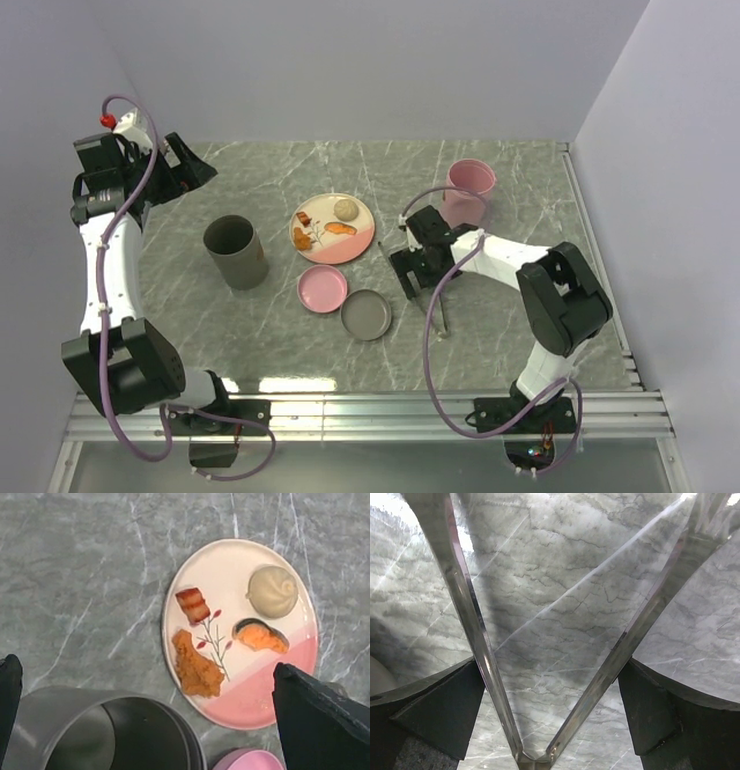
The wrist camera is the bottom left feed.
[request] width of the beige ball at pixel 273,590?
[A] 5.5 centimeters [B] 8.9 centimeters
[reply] A
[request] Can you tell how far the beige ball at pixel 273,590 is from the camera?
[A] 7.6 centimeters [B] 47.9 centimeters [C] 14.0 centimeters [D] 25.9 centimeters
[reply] B
